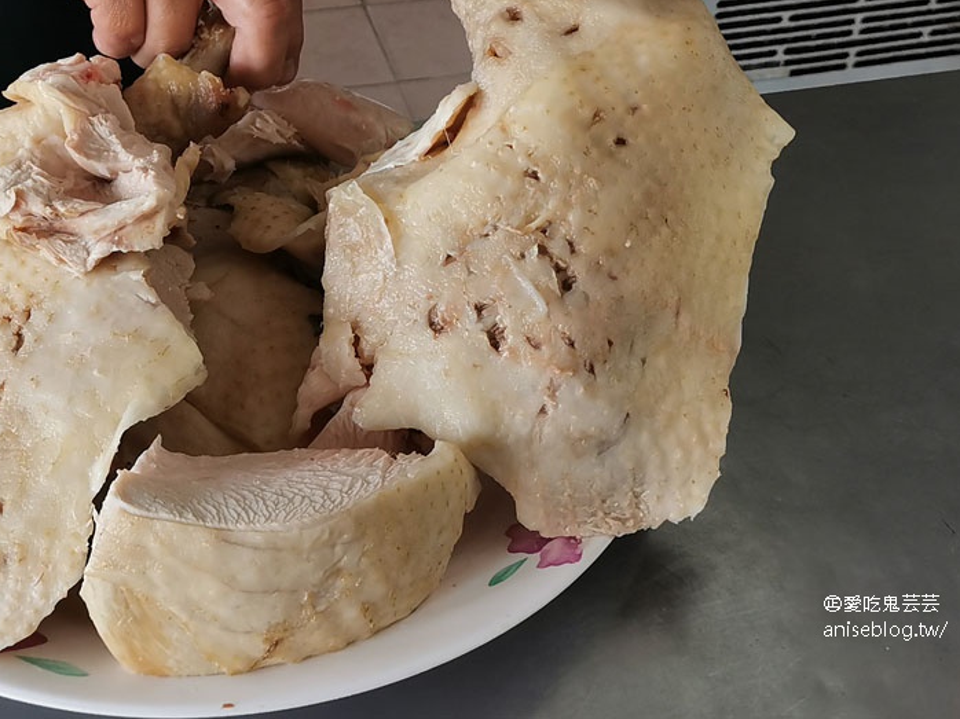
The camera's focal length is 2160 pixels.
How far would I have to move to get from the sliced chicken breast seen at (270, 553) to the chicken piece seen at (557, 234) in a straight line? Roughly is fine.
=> 144 millimetres
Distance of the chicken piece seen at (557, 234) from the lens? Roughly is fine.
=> 723 millimetres
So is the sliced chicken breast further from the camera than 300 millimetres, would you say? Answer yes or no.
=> yes
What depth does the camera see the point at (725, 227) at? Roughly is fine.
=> 745 millimetres
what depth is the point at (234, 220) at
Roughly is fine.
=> 817 millimetres
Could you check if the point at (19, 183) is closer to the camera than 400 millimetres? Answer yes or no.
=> no
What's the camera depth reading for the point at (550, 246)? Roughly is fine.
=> 723 millimetres
